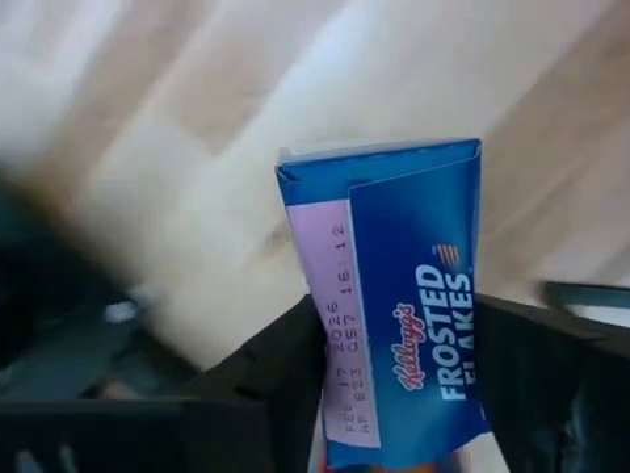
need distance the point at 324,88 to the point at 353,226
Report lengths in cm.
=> 13.1
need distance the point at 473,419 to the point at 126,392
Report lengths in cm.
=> 21.7
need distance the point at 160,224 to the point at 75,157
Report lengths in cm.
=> 5.4
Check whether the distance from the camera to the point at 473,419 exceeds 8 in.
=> No
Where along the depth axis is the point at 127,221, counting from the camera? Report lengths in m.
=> 0.234
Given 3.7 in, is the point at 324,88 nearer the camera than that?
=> No
